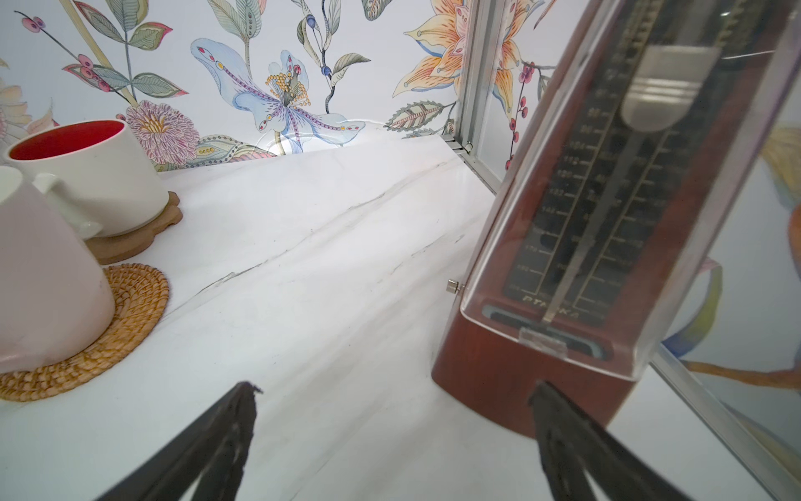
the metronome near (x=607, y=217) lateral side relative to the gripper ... Right
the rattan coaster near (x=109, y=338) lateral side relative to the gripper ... Left
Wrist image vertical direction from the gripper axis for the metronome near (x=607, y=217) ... Up
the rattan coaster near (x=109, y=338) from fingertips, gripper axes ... 20.4 cm left, 6.1 cm down, 8.6 cm forward
